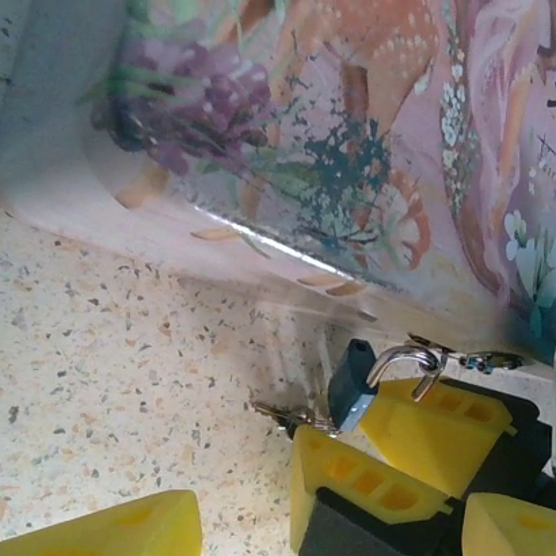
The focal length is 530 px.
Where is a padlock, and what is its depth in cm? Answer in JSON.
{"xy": [349, 392], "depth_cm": 18.3}
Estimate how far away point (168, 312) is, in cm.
16.3
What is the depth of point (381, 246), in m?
0.100
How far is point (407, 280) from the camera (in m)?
0.107
